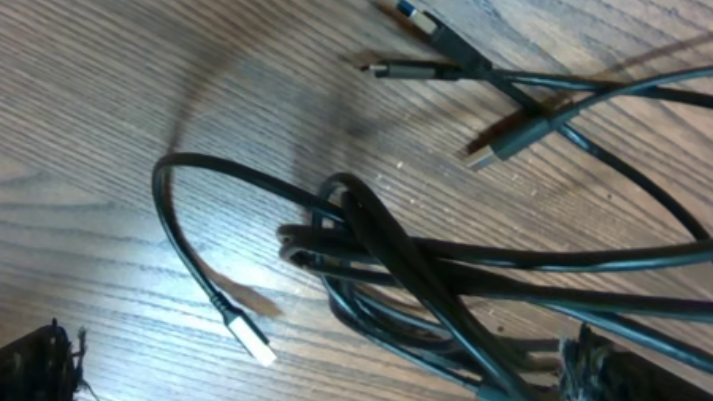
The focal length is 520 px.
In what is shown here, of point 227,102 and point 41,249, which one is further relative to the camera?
point 41,249

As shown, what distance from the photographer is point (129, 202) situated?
0.767 feet

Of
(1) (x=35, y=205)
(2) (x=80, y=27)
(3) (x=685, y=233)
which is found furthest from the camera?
(3) (x=685, y=233)

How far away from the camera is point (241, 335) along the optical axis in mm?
255

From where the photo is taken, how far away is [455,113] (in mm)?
223

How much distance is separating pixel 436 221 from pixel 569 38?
97 millimetres

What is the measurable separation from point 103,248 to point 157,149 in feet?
0.200

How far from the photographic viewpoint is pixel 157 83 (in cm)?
21.0

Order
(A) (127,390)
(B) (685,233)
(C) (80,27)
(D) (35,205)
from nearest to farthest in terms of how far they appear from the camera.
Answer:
(C) (80,27)
(D) (35,205)
(B) (685,233)
(A) (127,390)

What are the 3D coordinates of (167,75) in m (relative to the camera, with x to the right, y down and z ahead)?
(-0.079, -0.052, 0.208)

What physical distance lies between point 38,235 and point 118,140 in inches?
2.66

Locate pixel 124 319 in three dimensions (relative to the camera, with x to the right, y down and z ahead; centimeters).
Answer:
(-12.1, 6.2, 26.4)

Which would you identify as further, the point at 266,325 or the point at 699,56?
the point at 266,325

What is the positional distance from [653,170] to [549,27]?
3.41 inches

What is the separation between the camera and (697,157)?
23.9 cm

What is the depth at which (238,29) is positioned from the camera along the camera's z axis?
0.202 meters

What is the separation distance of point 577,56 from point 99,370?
28.7 centimetres

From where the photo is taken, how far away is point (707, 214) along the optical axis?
0.253 meters

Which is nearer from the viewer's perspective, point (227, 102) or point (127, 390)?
point (227, 102)

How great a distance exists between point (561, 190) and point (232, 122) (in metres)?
0.153

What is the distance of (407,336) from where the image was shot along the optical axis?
262mm

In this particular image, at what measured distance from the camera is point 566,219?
0.250 m

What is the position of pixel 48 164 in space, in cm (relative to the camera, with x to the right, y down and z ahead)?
(-13.9, -1.6, 22.4)
